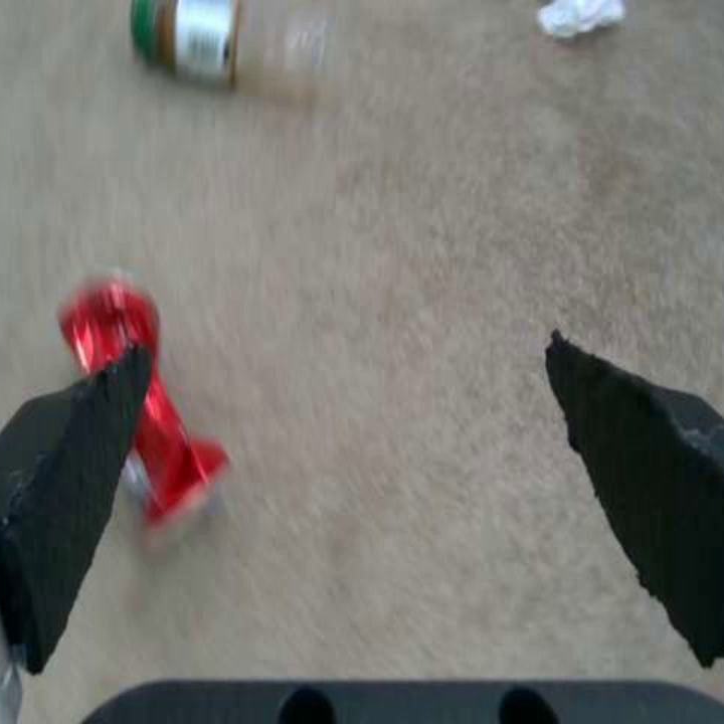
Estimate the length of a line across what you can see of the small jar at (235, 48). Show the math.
Actual size ~ 17.9 cm
Opposite edges: (136, 48), (325, 48)
Size in pixels = 325 - 136 = 189 px
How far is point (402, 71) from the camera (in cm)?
49.5
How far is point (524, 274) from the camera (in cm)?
40.4
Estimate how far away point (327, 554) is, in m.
0.288
